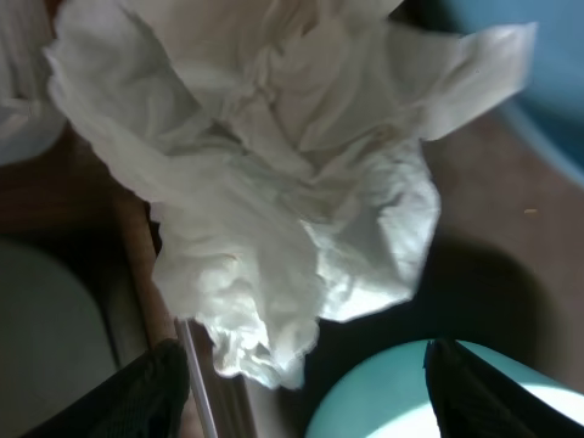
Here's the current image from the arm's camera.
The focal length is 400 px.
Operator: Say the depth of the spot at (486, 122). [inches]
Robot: 5.3 inches
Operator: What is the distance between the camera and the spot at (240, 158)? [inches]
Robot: 3.6 inches
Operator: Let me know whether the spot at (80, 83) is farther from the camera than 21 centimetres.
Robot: no
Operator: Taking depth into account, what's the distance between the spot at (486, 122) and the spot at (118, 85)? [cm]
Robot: 11.6 centimetres
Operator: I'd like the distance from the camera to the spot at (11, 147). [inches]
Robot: 4.0 inches
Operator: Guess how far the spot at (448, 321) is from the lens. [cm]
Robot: 15.2 centimetres
